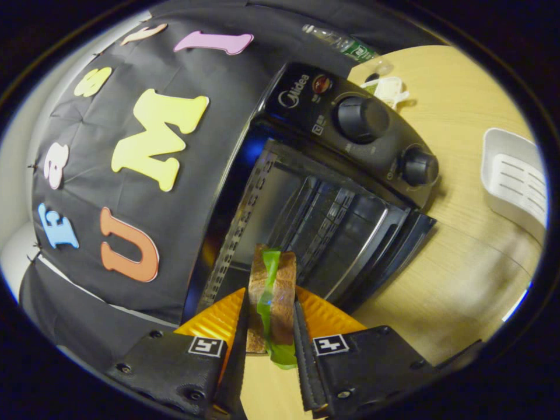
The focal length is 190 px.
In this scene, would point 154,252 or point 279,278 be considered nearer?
point 279,278

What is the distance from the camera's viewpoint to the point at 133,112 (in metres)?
0.397

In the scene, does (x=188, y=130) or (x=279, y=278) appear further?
(x=188, y=130)

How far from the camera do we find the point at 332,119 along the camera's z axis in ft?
0.326

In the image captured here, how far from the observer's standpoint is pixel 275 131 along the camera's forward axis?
0.336 feet

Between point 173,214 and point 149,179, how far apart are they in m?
0.154

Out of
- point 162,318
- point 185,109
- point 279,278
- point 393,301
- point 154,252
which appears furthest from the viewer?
point 162,318

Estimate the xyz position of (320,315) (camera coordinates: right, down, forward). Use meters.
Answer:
(0.025, 0.070, 0.091)

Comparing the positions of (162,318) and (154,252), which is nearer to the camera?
(154,252)

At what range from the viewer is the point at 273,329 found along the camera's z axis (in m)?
0.099

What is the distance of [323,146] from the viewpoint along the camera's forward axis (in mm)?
107

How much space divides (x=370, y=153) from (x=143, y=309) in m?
1.030

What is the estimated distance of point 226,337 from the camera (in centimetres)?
6.6

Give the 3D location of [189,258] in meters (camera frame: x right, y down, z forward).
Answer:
(-0.308, 0.191, 0.571)

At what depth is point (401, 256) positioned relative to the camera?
0.165 meters

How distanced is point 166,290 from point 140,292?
15.4 cm

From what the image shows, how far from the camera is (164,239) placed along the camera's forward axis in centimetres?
53.7

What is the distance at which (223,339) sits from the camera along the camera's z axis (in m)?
0.064

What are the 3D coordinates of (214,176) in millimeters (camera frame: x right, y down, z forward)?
(-191, -113, 518)

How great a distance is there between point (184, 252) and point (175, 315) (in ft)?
1.377

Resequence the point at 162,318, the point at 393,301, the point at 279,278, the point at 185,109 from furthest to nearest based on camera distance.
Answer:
the point at 162,318, the point at 185,109, the point at 393,301, the point at 279,278

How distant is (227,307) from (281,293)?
38mm

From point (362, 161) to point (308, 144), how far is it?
4.0 centimetres
